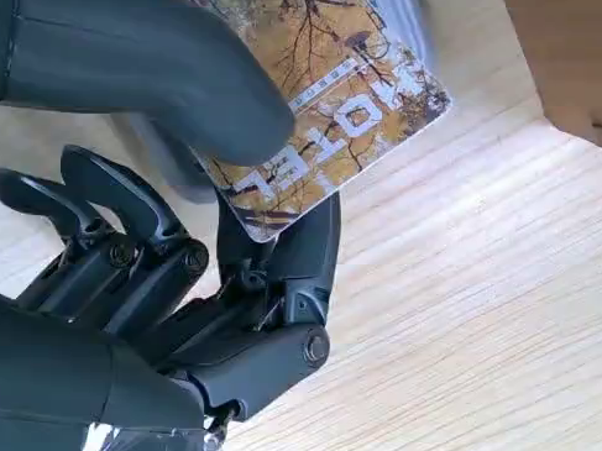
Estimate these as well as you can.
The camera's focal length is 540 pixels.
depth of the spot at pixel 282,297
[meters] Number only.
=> 0.126
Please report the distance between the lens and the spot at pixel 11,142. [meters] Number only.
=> 0.168
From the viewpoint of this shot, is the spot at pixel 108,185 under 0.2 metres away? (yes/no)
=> Yes
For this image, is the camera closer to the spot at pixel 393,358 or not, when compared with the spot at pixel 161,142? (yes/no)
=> No
